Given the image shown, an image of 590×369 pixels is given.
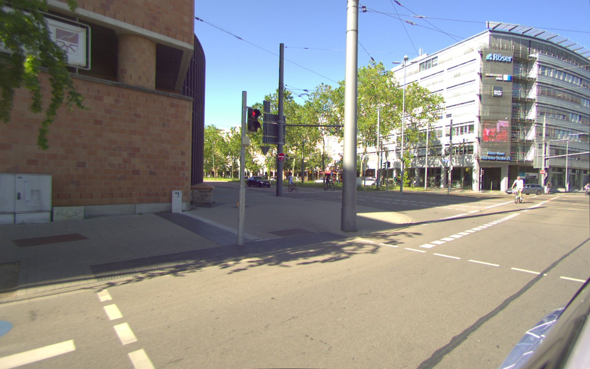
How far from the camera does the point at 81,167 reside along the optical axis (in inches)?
396

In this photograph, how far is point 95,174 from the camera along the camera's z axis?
10.3 metres

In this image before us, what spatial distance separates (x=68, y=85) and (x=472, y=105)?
57.1 metres

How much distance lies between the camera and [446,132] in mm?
54222

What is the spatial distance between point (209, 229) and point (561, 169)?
186ft

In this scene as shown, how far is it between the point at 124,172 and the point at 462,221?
1261cm

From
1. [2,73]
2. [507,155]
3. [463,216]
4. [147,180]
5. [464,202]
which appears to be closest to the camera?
[2,73]

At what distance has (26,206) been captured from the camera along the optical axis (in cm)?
885

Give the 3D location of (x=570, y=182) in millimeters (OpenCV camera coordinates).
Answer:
(47968, 238, 52333)

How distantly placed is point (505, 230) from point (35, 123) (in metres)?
14.9

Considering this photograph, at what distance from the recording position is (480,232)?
9.09 meters

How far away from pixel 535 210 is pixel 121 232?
730 inches

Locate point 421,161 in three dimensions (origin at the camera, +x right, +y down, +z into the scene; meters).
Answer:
(25.33, -3.66, 59.16)

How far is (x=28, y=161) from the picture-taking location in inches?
362

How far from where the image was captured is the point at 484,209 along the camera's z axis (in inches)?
629

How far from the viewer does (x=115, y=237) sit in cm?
739

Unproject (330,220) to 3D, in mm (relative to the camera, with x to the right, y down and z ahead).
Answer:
(1422, 1390, 11121)

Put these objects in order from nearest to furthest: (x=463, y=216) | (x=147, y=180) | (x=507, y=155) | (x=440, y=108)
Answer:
1. (x=147, y=180)
2. (x=463, y=216)
3. (x=440, y=108)
4. (x=507, y=155)

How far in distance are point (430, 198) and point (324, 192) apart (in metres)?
9.44

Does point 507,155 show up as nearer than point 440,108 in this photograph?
No

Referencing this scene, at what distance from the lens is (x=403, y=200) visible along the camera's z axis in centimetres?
2160

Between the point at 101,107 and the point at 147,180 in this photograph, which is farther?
the point at 147,180

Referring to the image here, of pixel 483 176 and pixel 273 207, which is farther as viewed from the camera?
pixel 483 176
